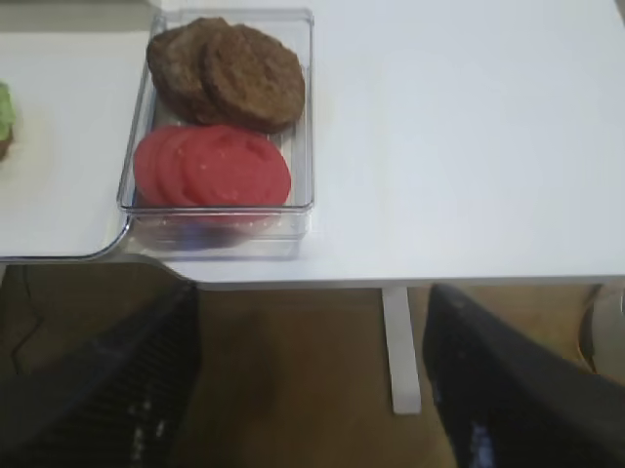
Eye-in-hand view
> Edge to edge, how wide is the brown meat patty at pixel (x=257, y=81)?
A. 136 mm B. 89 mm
B. 89 mm
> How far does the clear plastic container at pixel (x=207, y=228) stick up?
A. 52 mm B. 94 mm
A. 52 mm
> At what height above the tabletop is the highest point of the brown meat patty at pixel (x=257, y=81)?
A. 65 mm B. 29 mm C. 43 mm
A. 65 mm
